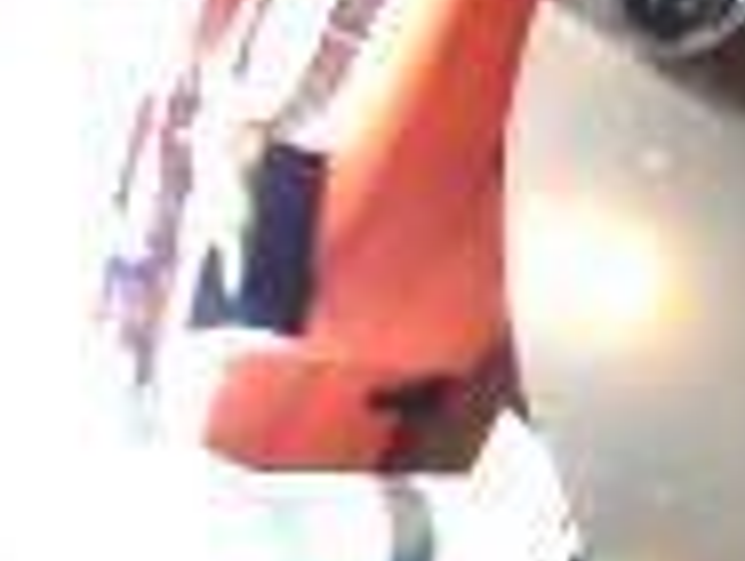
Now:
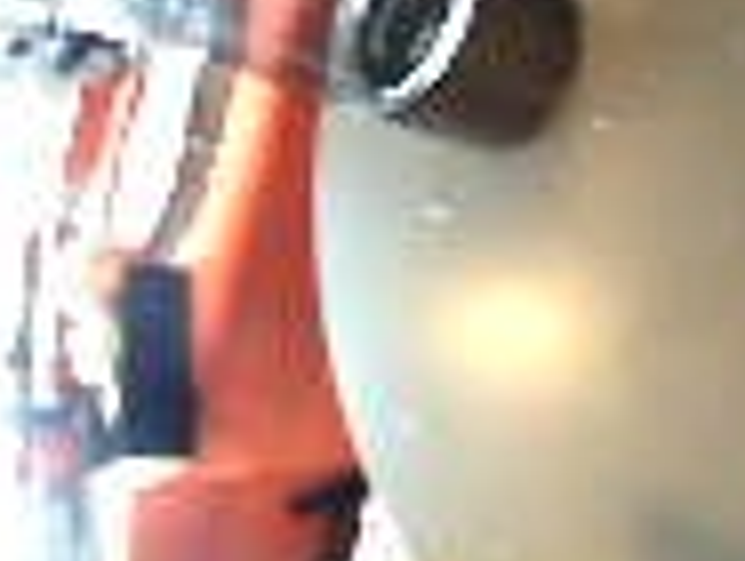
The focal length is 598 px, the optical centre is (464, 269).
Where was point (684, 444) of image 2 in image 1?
out of view
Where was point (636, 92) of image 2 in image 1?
out of view
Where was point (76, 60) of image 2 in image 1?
out of view
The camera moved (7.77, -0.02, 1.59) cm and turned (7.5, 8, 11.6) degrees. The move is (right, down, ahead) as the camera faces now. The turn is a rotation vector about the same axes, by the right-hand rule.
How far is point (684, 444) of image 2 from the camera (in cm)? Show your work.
Match in image 1: out of view, so can't triangulate
Estimated depth ≈ 25.6 cm
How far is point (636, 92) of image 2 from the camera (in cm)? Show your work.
Match in image 1: out of view, so can't triangulate
Estimated depth ≈ 29.9 cm
